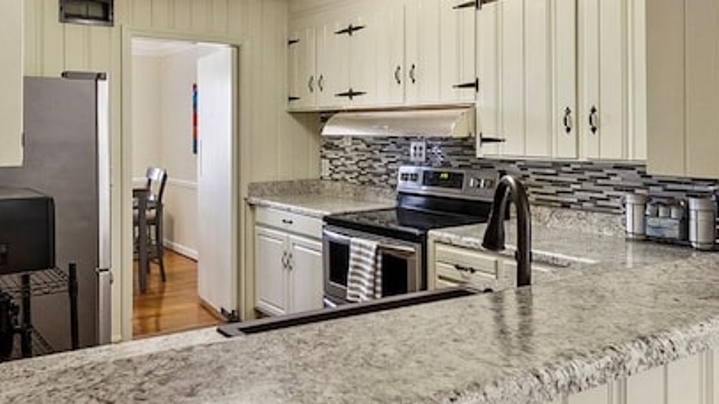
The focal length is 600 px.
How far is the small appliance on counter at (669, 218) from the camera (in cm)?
254.3
